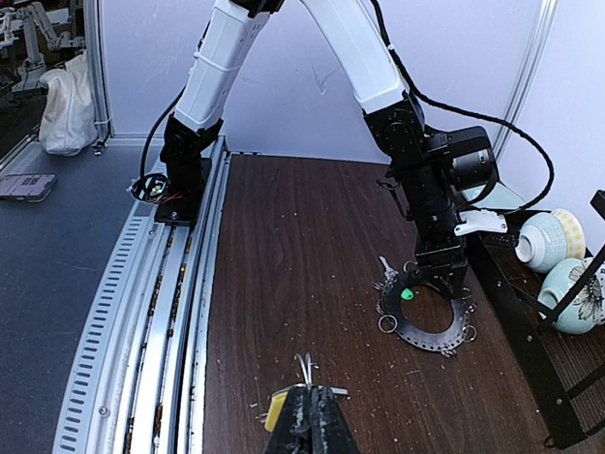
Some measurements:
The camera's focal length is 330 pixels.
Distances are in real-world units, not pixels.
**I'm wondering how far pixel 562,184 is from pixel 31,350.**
Best guess: 987 millimetres.

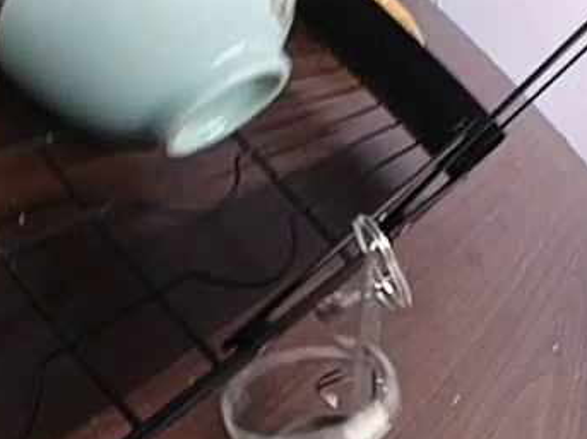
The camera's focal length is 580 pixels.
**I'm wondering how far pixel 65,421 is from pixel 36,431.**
Best guess: 10 millimetres.

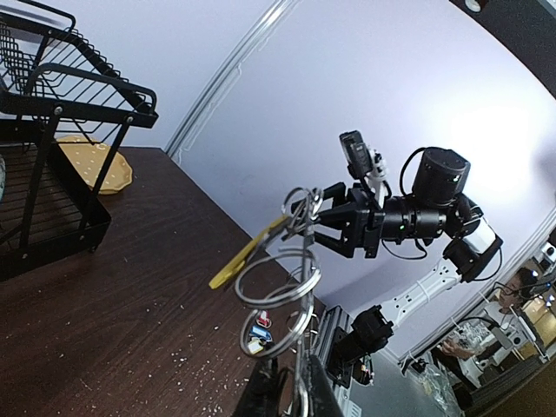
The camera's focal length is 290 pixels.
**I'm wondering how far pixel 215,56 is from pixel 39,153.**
Best guess: 680 millimetres.

